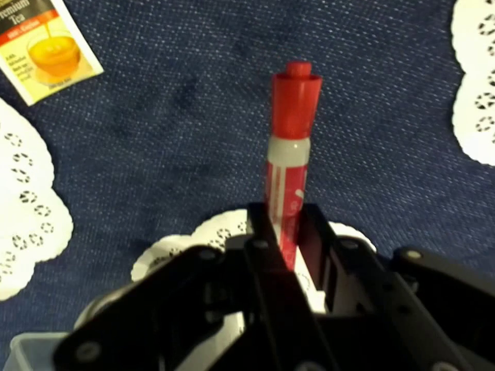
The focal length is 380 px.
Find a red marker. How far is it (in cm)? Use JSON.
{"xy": [296, 84], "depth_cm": 13.3}
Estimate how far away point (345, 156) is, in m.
0.259
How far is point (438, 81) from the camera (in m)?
0.232
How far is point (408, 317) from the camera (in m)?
0.086
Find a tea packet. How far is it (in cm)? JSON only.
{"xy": [26, 30], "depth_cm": 21.2}
